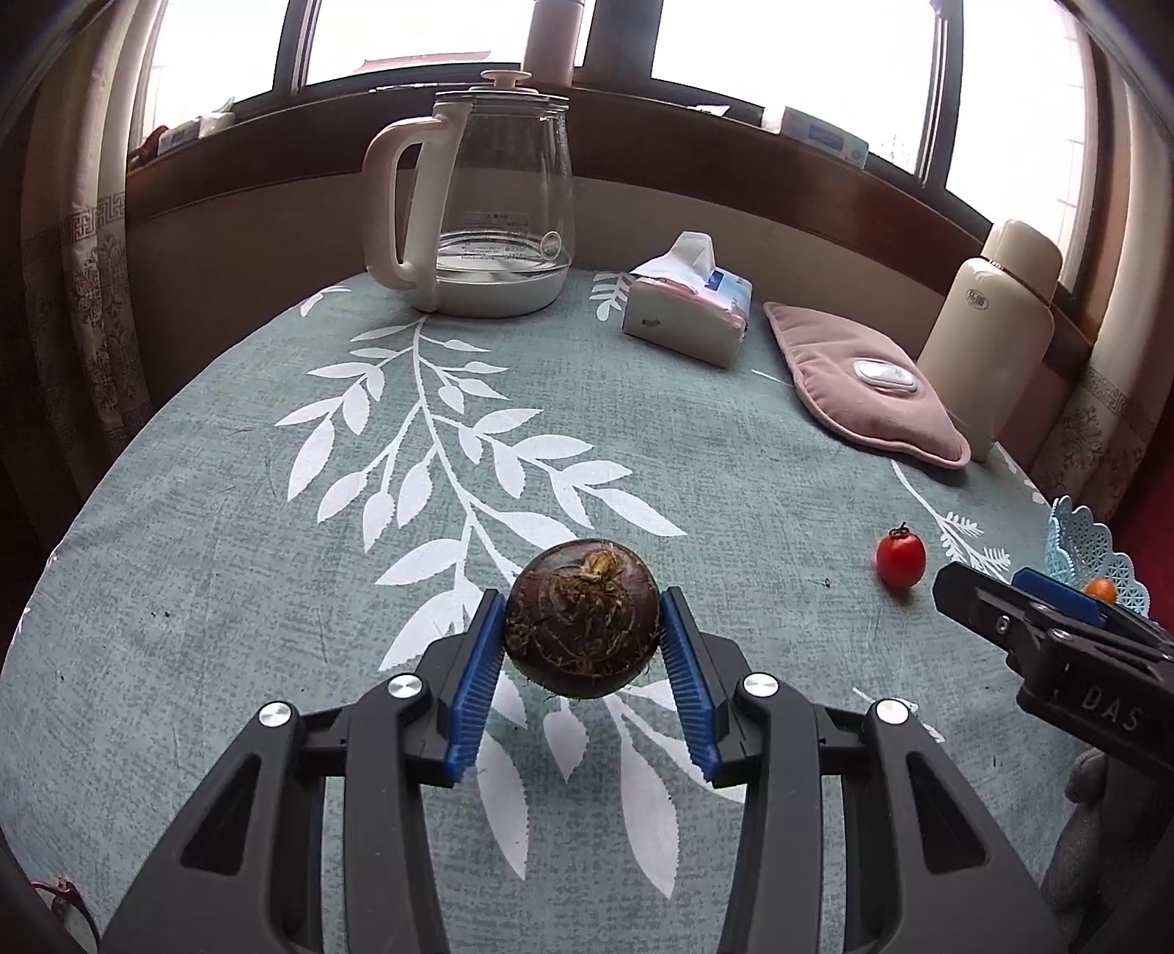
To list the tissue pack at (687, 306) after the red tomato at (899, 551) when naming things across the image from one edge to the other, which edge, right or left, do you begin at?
right

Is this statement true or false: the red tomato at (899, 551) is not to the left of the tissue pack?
true

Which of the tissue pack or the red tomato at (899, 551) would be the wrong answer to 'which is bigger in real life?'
the red tomato

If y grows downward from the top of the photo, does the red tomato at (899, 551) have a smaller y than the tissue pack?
no

